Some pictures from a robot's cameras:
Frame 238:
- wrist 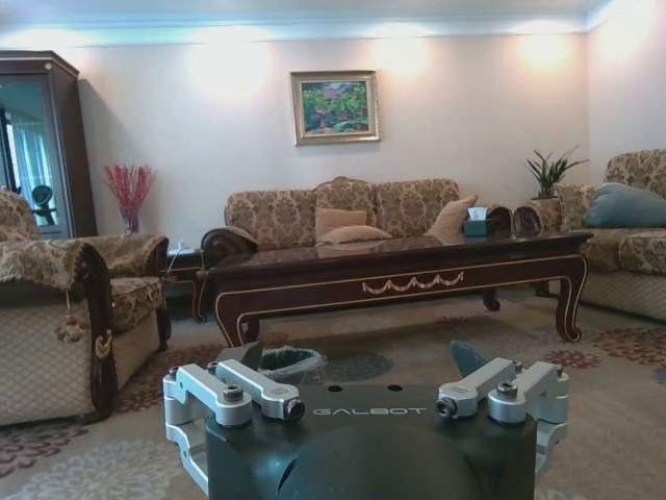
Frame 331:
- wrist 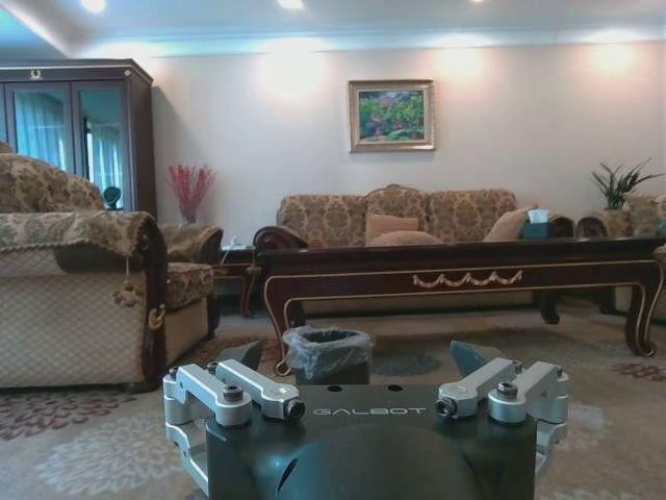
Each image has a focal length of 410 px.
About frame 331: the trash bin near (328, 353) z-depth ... 1.1 m.
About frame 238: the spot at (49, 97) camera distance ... 3.1 m.
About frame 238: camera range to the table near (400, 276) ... 1.8 m.
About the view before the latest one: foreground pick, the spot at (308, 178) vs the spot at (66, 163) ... The spot at (66, 163).
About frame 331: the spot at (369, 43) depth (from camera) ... 3.8 m.
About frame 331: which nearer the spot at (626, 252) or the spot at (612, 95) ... The spot at (626, 252).
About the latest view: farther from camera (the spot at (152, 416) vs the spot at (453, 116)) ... The spot at (453, 116).
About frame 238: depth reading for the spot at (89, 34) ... 3.5 m.
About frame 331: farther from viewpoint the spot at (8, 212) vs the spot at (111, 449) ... The spot at (8, 212).
